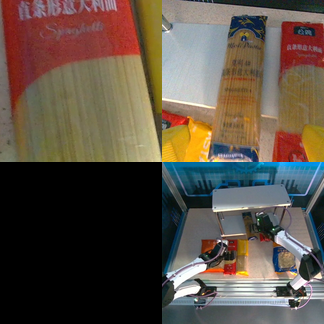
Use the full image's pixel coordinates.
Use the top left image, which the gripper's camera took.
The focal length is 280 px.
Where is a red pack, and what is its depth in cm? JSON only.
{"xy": [77, 103], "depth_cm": 16.2}
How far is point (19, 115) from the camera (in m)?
0.162
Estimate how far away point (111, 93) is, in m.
0.166
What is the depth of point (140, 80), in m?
0.175
